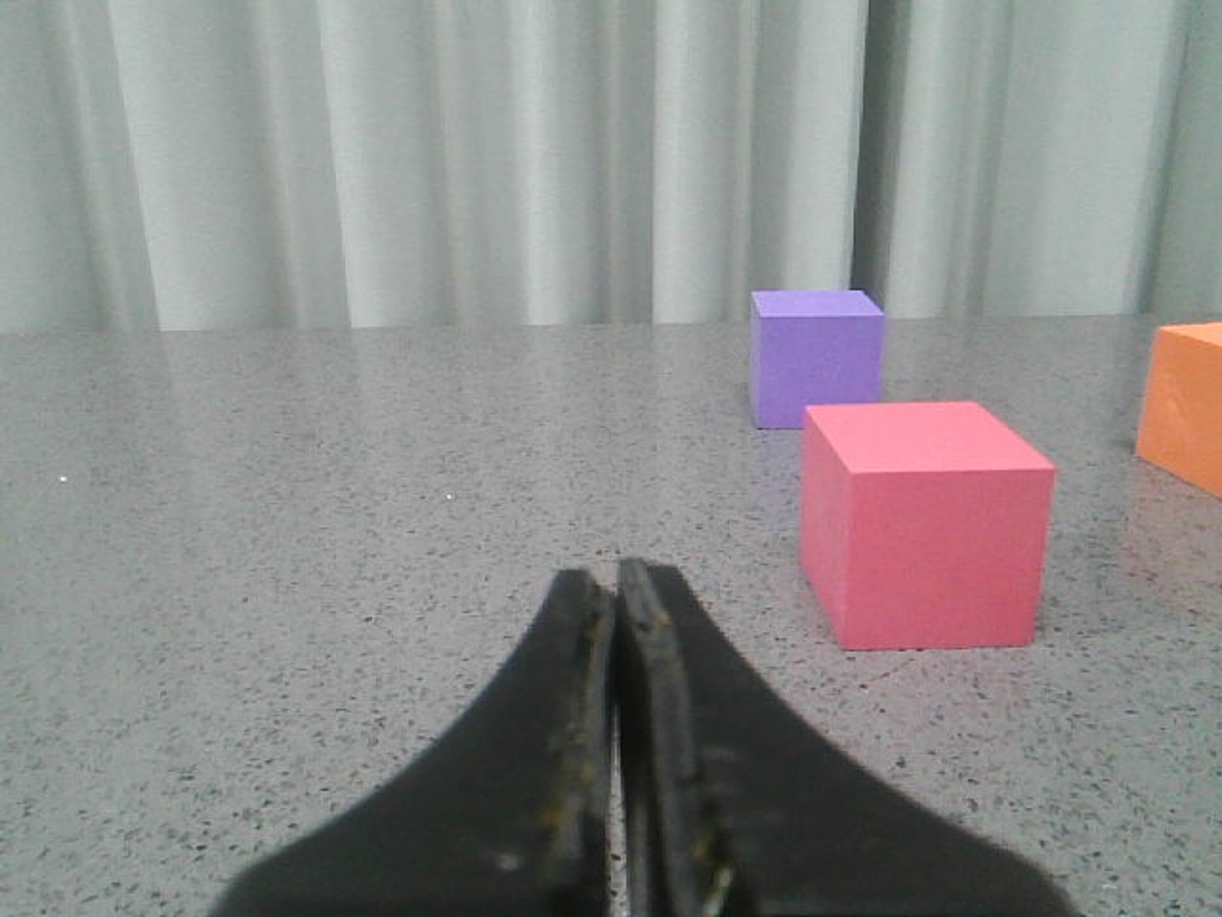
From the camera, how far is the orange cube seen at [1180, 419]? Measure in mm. That's 406 mm.
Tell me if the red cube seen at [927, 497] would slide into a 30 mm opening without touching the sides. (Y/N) N
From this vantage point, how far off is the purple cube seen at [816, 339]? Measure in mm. It's about 462 mm away.
